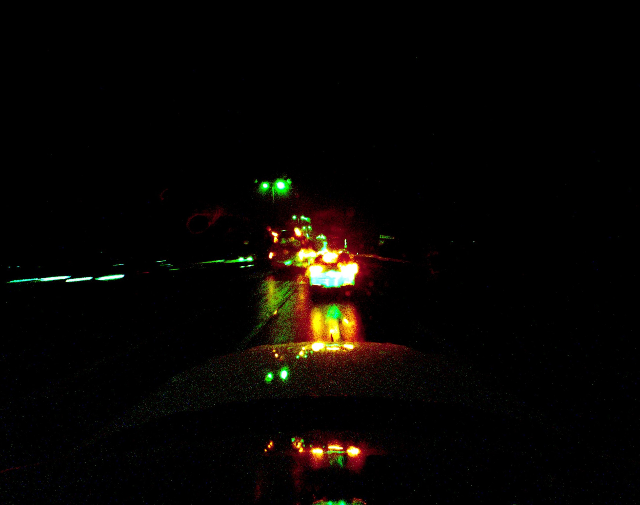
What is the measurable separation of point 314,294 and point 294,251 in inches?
395

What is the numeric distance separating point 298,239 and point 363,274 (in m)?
5.71

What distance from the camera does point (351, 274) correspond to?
8.43 meters

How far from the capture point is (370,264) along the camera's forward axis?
28.0 m

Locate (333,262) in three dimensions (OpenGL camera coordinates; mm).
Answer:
(312, -406, -8470)

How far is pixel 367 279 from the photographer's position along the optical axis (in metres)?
13.0

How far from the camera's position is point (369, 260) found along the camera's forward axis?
115 ft

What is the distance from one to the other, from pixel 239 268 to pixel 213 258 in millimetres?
20053

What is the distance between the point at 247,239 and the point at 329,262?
75.0 meters

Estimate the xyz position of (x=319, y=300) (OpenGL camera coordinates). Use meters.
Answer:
(-0.15, -1.58, -7.77)

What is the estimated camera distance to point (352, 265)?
890cm

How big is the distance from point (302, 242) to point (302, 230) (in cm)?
89

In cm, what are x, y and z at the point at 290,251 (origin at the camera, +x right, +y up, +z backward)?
(-252, -3, -1809)

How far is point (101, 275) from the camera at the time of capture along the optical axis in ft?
35.6

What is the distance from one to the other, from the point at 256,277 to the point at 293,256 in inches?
167

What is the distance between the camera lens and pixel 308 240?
83.9 ft

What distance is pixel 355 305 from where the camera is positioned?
6851mm

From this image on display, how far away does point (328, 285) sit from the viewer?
8.37 metres
